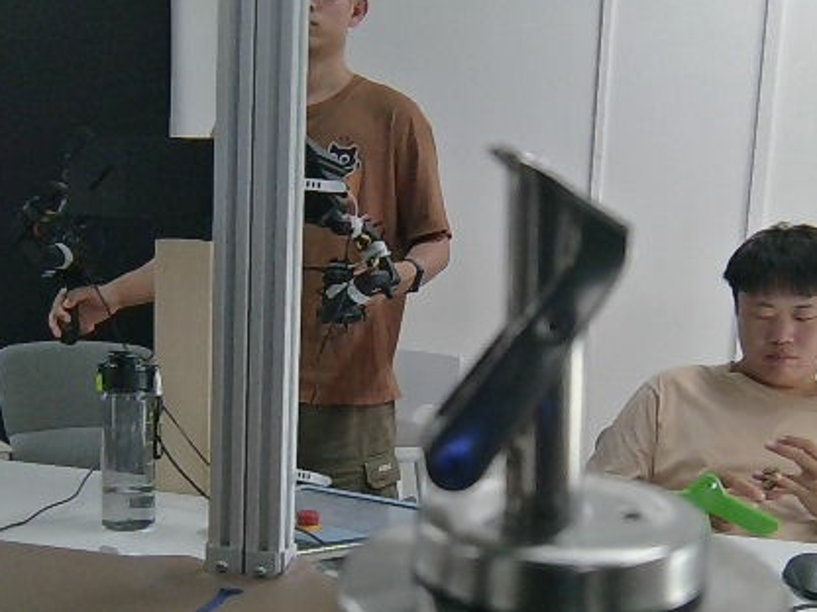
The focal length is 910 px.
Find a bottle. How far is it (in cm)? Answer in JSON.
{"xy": [126, 375], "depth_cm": 118.8}
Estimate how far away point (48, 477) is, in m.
1.500
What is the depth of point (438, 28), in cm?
254.6
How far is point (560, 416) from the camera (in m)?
0.234
